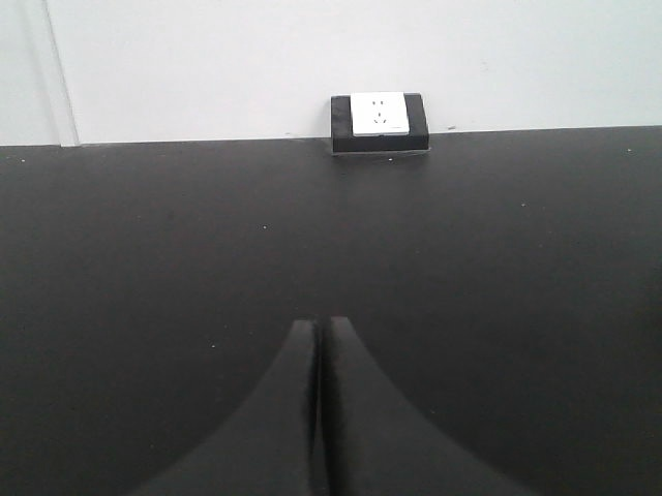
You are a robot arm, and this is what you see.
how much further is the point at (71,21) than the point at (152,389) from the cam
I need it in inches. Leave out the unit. 16.8
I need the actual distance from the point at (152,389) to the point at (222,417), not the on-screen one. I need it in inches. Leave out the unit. 2.2
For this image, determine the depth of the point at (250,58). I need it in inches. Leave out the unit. 31.1
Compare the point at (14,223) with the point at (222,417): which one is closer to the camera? point at (222,417)
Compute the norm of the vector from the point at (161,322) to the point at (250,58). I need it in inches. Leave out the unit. 20.5
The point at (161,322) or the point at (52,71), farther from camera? point at (52,71)
